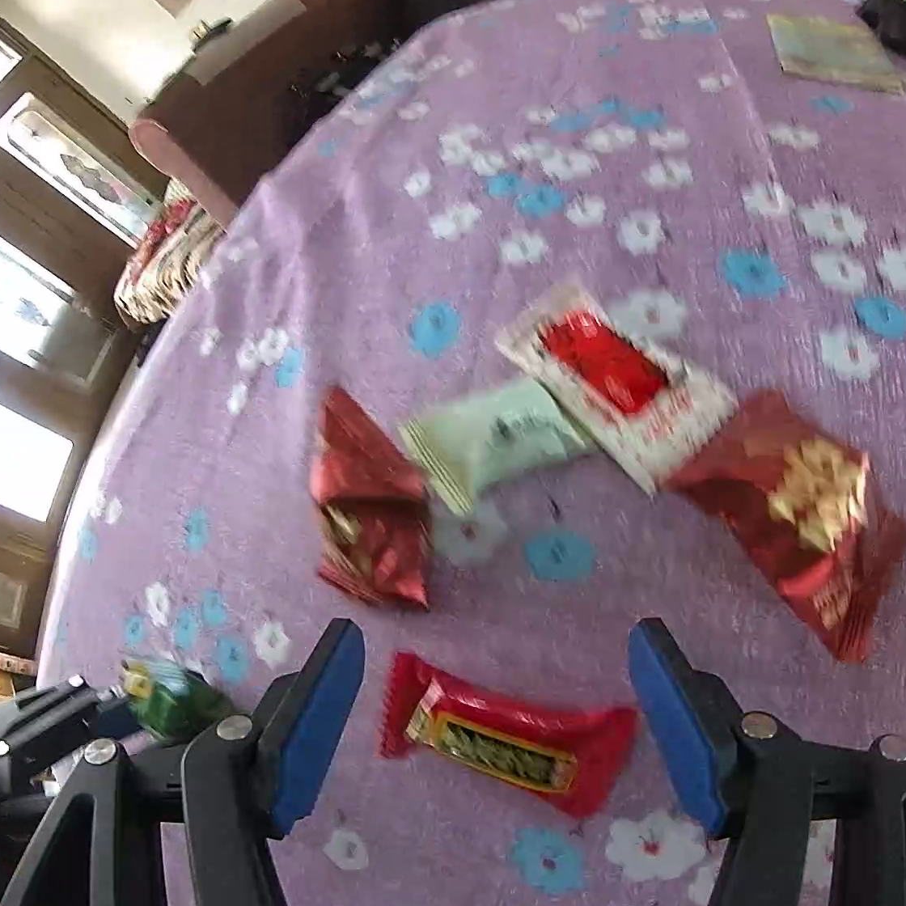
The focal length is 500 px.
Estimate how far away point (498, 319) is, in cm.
18.3
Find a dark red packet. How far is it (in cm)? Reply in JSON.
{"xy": [370, 507], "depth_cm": 14.0}
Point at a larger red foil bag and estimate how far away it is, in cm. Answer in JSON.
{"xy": [803, 515], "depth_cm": 9.3}
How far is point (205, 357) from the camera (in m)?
0.269
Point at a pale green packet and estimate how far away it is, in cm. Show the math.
Location: (496, 446)
Edges: (471, 393), (515, 476)
Apparent span = √((515 - 471)² + (476 - 393)²) = 94 px
Actual span ≈ 2.8 cm
Depth = focal length × actual span / apparent span = 500 × 2.8 / 94 = 14.9 cm
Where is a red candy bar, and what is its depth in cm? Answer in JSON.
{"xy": [508, 746], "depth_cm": 11.5}
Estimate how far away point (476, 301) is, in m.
0.190
